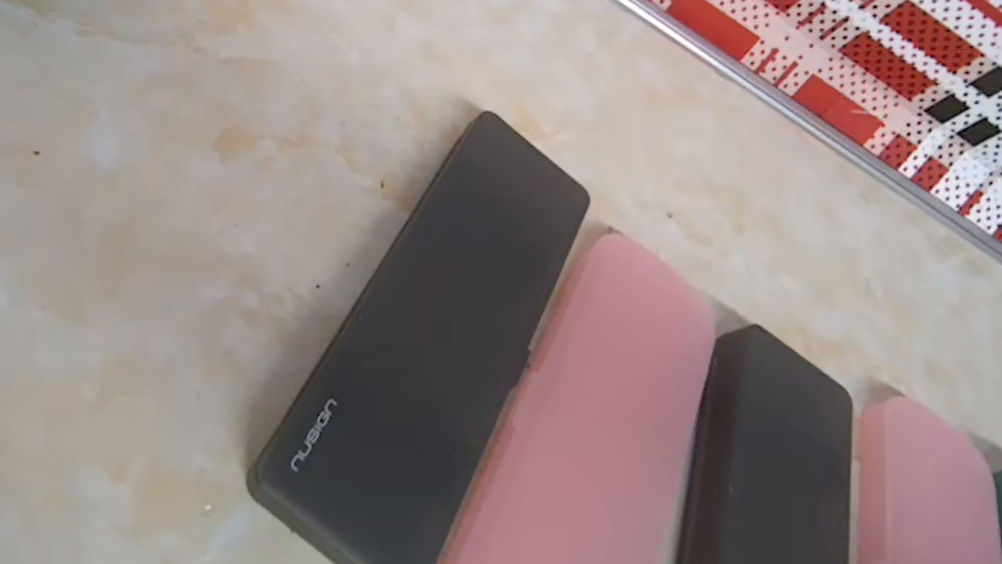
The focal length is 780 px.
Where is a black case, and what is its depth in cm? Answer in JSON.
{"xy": [366, 469], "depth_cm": 27.0}
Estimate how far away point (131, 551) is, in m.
0.25
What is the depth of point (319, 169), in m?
0.35
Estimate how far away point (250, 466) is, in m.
0.28
